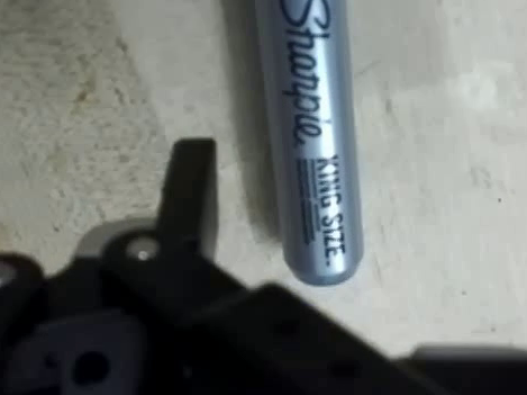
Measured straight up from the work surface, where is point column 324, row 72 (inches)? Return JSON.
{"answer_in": 0.7}
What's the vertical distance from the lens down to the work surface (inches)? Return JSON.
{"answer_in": 7.6}
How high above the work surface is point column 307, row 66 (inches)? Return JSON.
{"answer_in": 0.7}
